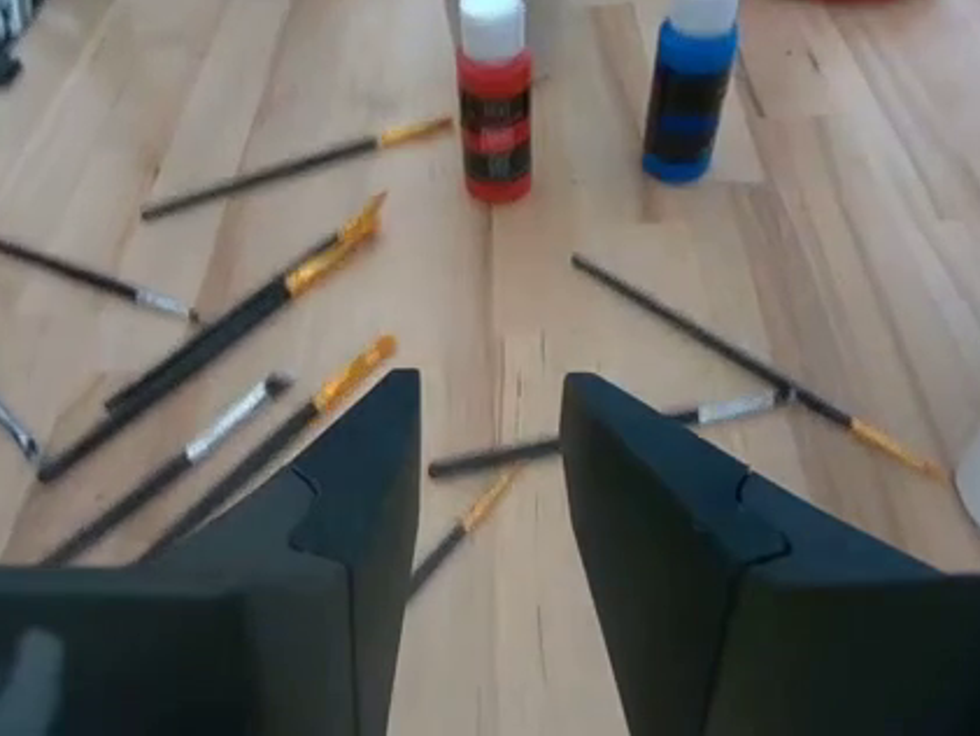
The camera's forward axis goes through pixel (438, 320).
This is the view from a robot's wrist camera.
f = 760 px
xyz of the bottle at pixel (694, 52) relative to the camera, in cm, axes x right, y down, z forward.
[11.2, -11.4, 31.9]
